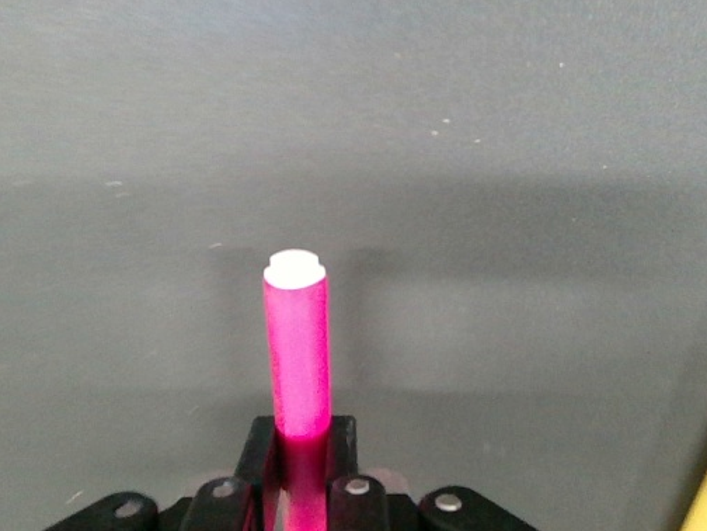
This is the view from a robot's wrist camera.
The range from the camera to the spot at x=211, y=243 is 0.172 metres.
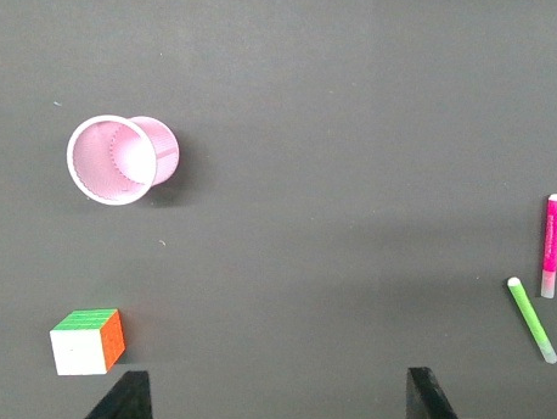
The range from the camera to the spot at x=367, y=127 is 0.553 metres.
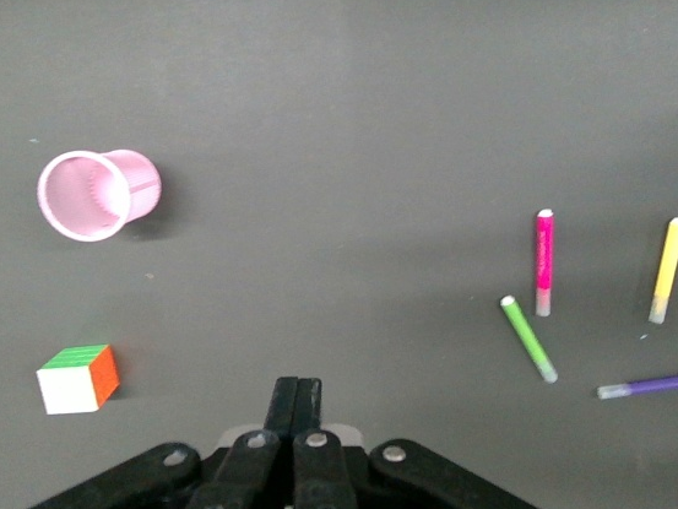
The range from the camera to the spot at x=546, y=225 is 0.566 metres.
